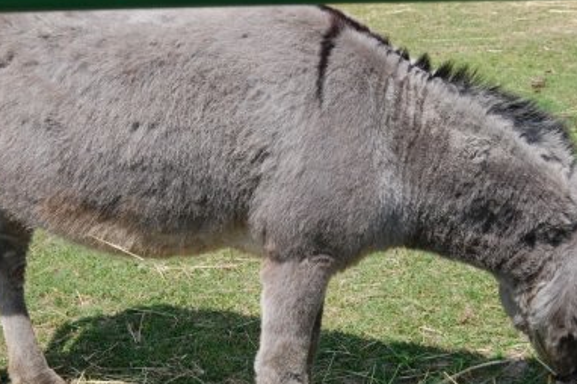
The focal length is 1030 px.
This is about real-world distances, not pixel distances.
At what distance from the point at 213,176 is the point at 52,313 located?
2.03 metres

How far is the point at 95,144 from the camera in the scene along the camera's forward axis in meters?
3.82

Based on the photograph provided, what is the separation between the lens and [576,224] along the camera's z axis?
12.8ft

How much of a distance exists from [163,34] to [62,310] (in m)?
2.14

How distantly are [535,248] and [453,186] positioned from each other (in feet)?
1.36

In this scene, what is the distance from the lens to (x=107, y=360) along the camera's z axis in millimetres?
4934

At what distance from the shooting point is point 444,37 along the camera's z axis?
36.0 ft

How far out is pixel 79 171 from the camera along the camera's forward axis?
3.87 metres

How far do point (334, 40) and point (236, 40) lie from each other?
14.3 inches

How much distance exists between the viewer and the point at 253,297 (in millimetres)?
5553

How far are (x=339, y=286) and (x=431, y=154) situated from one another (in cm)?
197

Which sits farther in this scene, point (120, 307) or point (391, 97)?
point (120, 307)

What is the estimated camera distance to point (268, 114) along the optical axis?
369 centimetres

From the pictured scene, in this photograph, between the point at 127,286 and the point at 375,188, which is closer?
the point at 375,188

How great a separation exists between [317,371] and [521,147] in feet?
5.02

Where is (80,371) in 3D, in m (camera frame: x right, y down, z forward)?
(-0.97, 0.83, 4.83)

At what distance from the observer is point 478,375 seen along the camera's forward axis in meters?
4.65

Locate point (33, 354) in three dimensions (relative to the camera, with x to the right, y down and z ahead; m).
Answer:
(-1.12, 0.71, 4.57)

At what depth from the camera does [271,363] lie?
149 inches

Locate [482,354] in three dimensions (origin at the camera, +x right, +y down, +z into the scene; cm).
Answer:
(92, 77, 487)
